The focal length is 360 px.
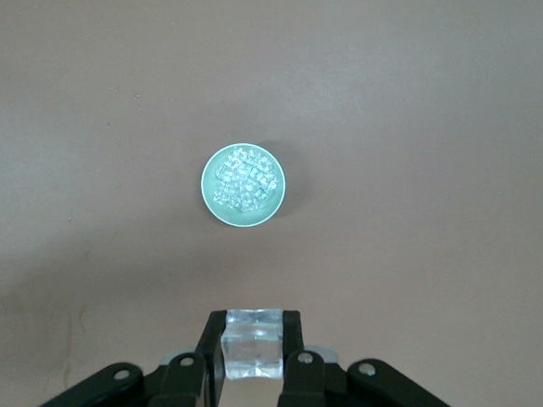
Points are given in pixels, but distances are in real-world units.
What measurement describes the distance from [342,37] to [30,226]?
0.635 m

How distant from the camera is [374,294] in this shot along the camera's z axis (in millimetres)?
657

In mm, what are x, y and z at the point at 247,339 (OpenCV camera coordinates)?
(-9, 54, 144)

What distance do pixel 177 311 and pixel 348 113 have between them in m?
0.470

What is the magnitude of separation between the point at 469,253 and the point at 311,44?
18.12 inches

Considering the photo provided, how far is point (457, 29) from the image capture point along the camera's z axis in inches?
22.61

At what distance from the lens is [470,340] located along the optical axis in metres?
0.670

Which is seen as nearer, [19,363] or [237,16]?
[237,16]

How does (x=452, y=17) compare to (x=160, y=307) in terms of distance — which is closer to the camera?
(x=452, y=17)

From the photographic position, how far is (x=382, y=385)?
10.1 centimetres

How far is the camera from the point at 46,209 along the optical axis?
2.106 feet

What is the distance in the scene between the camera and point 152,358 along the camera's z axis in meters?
0.688

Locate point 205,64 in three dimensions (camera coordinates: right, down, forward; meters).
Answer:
(-0.110, -0.230, 0.593)

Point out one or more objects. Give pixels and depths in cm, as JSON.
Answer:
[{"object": "pale green bowl", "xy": [243, 186], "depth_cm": 60.1}]

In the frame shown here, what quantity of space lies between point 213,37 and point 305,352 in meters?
0.576

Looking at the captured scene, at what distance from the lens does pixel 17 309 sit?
677 mm

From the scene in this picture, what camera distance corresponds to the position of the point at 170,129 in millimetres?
613

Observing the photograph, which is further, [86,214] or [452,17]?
[86,214]
